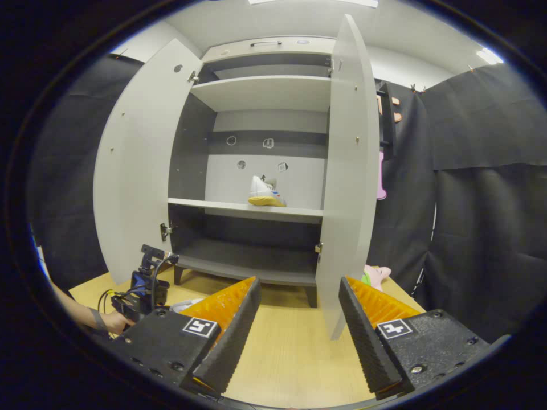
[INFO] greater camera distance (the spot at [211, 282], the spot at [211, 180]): the spot at [211, 180]
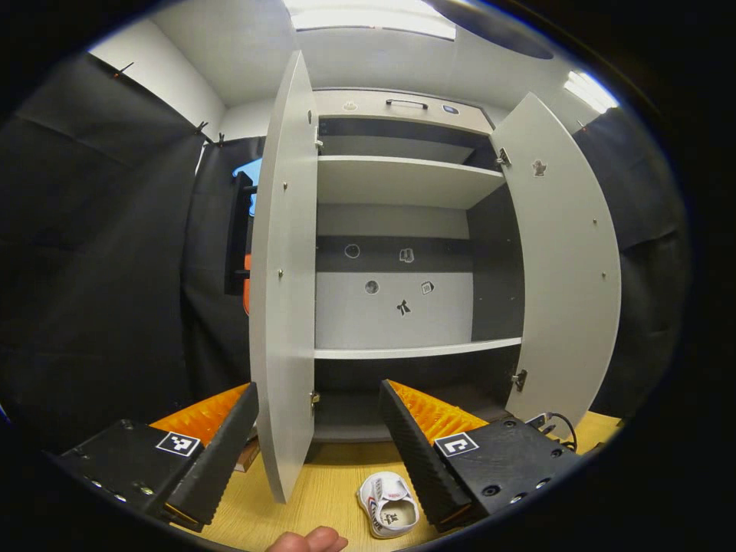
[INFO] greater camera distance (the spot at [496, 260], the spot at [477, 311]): the spot at [477, 311]
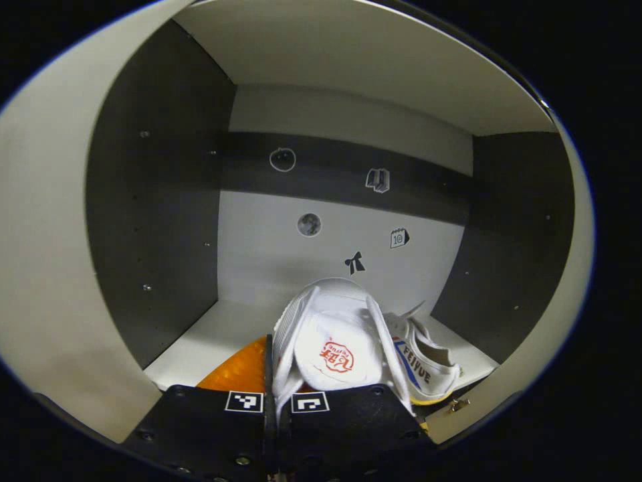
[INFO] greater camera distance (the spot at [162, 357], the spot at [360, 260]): the spot at [360, 260]
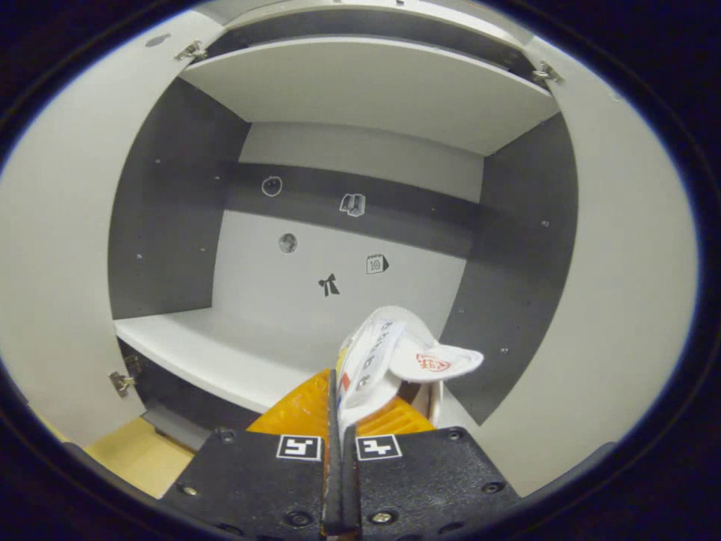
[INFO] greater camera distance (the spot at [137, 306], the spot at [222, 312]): the spot at [222, 312]
